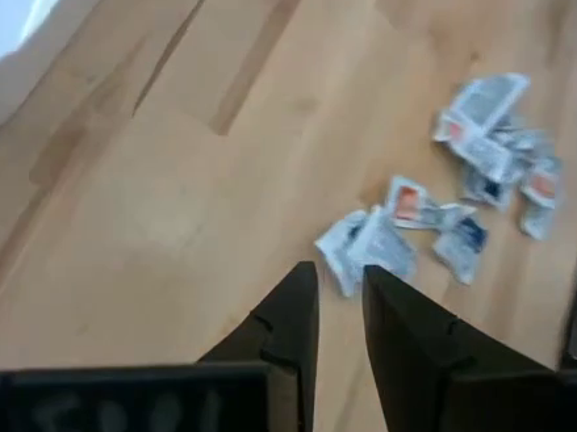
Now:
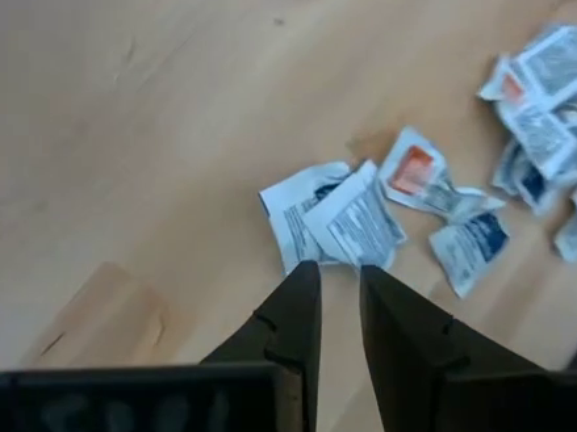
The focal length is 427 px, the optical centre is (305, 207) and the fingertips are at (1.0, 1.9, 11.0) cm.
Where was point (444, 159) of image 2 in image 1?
[425, 189]
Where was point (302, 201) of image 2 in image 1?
[342, 242]
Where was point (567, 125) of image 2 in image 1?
[499, 143]
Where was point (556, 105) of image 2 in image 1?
[488, 131]
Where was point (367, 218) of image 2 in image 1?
[387, 243]
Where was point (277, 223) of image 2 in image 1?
[332, 260]
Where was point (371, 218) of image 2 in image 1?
[389, 242]
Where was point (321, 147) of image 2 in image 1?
[342, 203]
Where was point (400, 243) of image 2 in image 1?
[413, 255]
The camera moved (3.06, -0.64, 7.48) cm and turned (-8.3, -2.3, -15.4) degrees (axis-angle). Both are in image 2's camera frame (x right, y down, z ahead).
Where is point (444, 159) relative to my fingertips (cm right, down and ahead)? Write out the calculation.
In image 1: (425, 189)
Lens distortion: small
Corrected for the turn = (425, 189) rotated by (8.3, 2.3, 15.4) degrees = (454, 162)
Disparity in x = 454 - 444 = 10 px
Pixels from centre = 454 - 305 = 149 px
Depth = (focal length * move right - pixels from centre * move ahead) / disparity = (427 * 3.06 - 149 * 7.48) / 10 = (1306.62 - 1114.52) / 10 = 192.1 / 10 = 19.2 cm
Right of the camera = (x - centre x) * depth / focal length = (444 - 305) * 19.2 / 427 = 6.3 cm
Down from the camera = (y - centre y) * depth / focal length = (159 - 207) * 19.2 / 427 = -2.2 cm
From the fingertips = (right, down, depth) - fingertips = (6.3, -2.2, 19.2) - (1.0, 1.9, 11.0) = (5.3, -4.1, 8.2) cm
If I closed now, would that point be between the fingertips? no
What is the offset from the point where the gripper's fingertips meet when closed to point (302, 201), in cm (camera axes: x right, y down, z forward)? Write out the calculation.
In image 1: (342, 242)
Lens distortion: small
Corrected for the turn = (342, 242) rotated by (8.3, 2.3, 15.4) degrees = (357, 192)
Disparity in x = 357 - 302 = 55 px
Pixels from centre = 357 - 305 = 52 px
Depth = (focal length * move right - pixels from centre * move ahead) / disparity = (427 * 3.06 - 52 * 7.48) / 55 = (1306.62 - 388.96) / 55 = 917.66 / 55 = 16.7 cm
Right of the camera = (x - centre x) * depth / focal length = (302 - 305) * 16.7 / 427 = -0.1 cm
Down from the camera = (y - centre y) * depth / focal length = (201 - 207) * 16.7 / 427 = -0.2 cm
From the fingertips = (right, down, depth) - fingertips = (-0.1, -0.2, 16.7) - (1.0, 1.9, 11.0) = (-1.1, -2.1, 5.7) cm
If I closed now, would that point be between the fingertips? no
